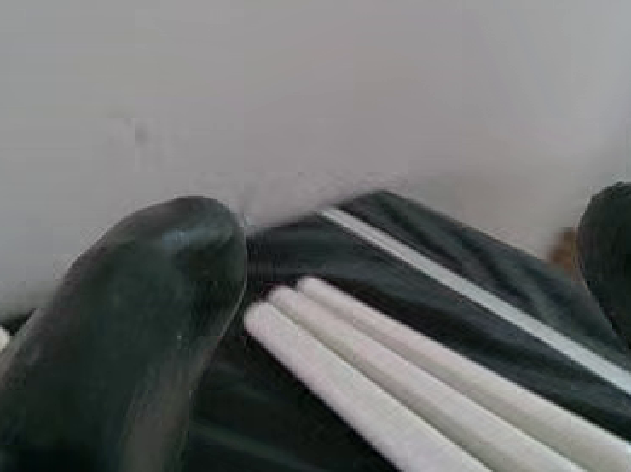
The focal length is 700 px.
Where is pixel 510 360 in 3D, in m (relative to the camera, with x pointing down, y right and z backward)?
(0.087, 0.137, -0.484)

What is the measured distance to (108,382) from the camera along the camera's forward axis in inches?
2.49

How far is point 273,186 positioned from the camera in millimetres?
696

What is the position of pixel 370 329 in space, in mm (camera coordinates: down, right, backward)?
(65, 39, -484)

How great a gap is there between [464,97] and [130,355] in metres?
0.811

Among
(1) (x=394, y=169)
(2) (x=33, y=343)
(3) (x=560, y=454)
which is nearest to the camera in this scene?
(2) (x=33, y=343)

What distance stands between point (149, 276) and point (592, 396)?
444 millimetres

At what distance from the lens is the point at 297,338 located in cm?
47.1

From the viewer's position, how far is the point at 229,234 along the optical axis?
0.096m

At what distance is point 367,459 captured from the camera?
40.9 cm

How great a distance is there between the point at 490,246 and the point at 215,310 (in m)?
0.600

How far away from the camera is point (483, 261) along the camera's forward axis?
2.052 ft

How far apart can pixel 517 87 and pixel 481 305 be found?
1.422ft

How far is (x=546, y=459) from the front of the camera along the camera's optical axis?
379mm

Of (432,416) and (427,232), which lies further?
(427,232)

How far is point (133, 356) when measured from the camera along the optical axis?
0.217 ft

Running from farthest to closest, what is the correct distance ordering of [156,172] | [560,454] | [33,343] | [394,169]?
[394,169]
[156,172]
[560,454]
[33,343]

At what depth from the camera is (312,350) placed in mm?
461

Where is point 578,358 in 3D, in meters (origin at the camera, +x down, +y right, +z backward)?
(0.089, 0.191, -0.496)

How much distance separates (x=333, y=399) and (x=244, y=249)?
1.124 ft

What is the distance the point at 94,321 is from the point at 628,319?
6.4 cm

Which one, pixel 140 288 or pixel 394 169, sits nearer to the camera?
pixel 140 288

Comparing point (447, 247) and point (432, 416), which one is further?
point (447, 247)
